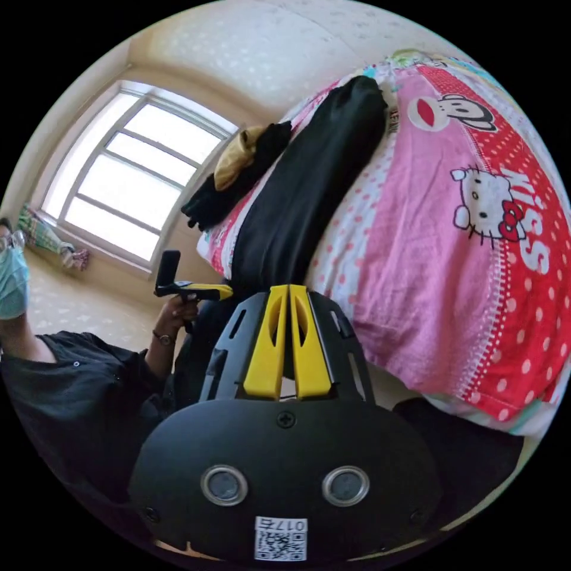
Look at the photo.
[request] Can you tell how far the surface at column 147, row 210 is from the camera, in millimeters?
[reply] 1165 millimetres
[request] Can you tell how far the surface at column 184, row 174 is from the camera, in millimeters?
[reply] 1245 millimetres
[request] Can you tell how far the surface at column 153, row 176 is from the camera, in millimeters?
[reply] 1089 millimetres
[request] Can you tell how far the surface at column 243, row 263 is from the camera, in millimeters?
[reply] 303 millimetres
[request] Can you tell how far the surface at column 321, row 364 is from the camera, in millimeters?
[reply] 68 millimetres
